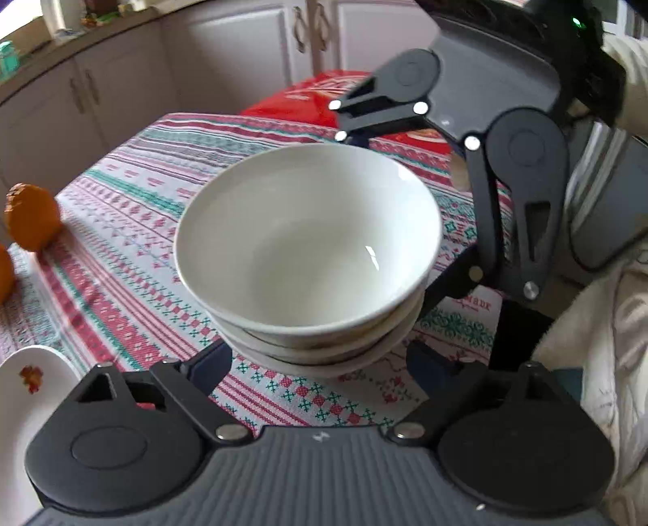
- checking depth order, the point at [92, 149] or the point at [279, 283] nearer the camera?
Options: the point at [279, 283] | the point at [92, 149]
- the point at [279, 283]
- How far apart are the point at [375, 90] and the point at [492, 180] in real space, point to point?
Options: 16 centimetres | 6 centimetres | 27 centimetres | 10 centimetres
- 10 centimetres
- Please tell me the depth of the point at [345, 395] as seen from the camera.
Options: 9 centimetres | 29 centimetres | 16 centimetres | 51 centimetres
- 16 centimetres
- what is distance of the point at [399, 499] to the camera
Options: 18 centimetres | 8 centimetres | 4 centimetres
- 4 centimetres
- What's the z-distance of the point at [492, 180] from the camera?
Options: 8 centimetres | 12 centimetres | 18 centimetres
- 12 centimetres
